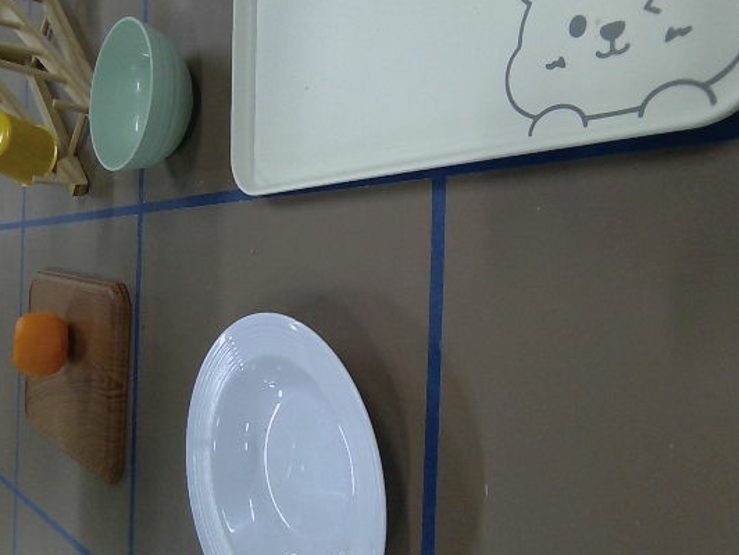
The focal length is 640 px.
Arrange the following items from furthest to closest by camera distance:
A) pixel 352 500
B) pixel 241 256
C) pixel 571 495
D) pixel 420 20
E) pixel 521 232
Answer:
pixel 241 256, pixel 352 500, pixel 420 20, pixel 521 232, pixel 571 495

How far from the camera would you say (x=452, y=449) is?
1.191 ft

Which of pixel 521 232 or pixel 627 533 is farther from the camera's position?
pixel 521 232

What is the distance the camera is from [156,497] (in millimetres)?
624

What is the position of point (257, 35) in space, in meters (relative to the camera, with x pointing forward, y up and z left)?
(0.507, 0.191, 0.089)

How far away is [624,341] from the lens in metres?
0.294

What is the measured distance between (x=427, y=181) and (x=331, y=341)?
0.132 m

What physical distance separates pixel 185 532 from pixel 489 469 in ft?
1.166

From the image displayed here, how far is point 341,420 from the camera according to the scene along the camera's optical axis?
386 millimetres

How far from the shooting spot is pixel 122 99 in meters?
0.618

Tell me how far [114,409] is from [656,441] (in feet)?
1.828

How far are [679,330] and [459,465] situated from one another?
0.469 feet

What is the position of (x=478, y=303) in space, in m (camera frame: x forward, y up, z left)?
(0.352, -0.014, -0.060)

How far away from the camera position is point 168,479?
606 mm

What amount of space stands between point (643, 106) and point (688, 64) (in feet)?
0.077

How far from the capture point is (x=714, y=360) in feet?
0.874

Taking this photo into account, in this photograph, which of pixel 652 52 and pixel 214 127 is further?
pixel 214 127

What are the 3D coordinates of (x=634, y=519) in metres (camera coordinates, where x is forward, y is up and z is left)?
(0.289, -0.108, -0.119)

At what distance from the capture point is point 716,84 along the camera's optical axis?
0.266 m

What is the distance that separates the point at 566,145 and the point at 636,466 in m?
0.150

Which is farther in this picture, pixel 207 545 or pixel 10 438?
pixel 10 438

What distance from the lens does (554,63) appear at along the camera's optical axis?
0.319m

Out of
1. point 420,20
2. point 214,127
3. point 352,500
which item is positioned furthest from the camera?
point 214,127
